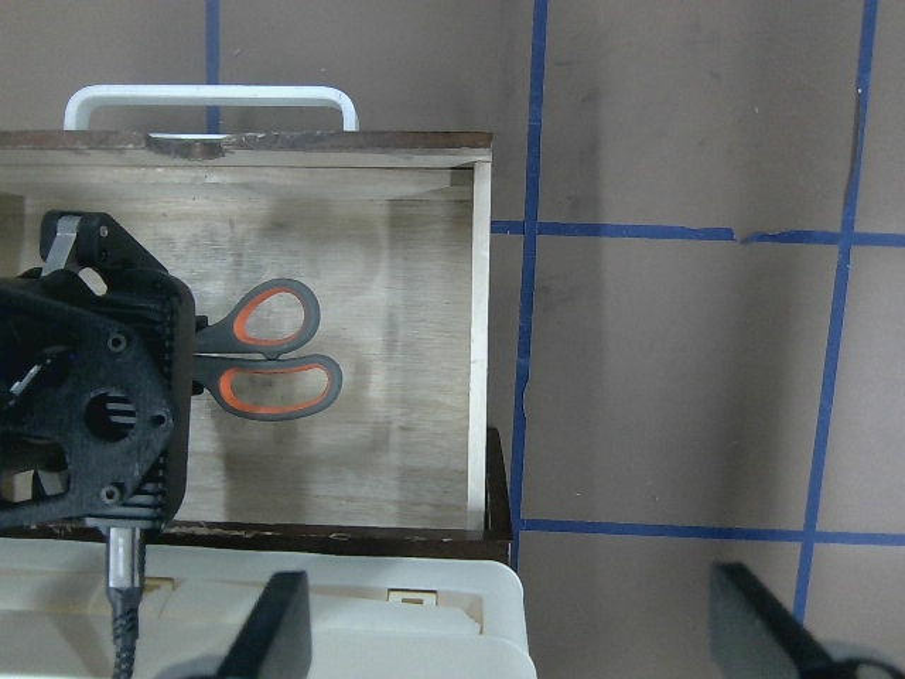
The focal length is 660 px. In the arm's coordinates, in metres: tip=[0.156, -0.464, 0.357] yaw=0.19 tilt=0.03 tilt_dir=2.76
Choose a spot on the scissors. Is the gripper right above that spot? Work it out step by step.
Scissors: at (231, 335)
Spot straight below the gripper: (491, 420)
Offset right in the picture ≈ -0.147 m
Offset up in the picture ≈ 0.046 m
Picture right, in the arm's axes = (cos(yaw), sin(yaw)) = (cos(0.19), sin(0.19)) = (0.982, 0.189)
Picture up, in the arm's axes = (-sin(yaw), cos(yaw)) = (-0.189, 0.982)
Move = offset right · picture right + offset up · picture up = -0.147 · (0.982, 0.189) + 0.046 · (-0.189, 0.982) = (-0.153, 0.017) m
New position = tip + move = (0.156, -0.464) + (-0.153, 0.017) = (0.003, -0.447) m
Distance to move = √((-0.153)² + 0.017²) = 0.154 m
Lined up (within 0.02 m)? 0.154 ≥ 0.02, so no
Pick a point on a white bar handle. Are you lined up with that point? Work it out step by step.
White bar handle: at (92, 98)
Spot straight below the gripper: (491, 420)
Offset right in the picture ≈ -0.218 m
Offset up in the picture ≈ 0.180 m
Picture right, in the arm's axes = (cos(yaw), sin(yaw)) = (cos(0.19), sin(0.19)) = (0.982, 0.189)
Picture up, in the arm's axes = (-sin(yaw), cos(yaw)) = (-0.189, 0.982)
Move = offset right · picture right + offset up · picture up = -0.218 · (0.982, 0.189) + 0.180 · (-0.189, 0.982) = (-0.248, 0.136) m
New position = tip + move = (0.156, -0.464) + (-0.248, 0.136) = (-0.092, -0.328) m
Distance to move = √((-0.248)² + 0.136²) = 0.283 m
Lined up (within 0.02 m)? 0.283 ≥ 0.02, so no
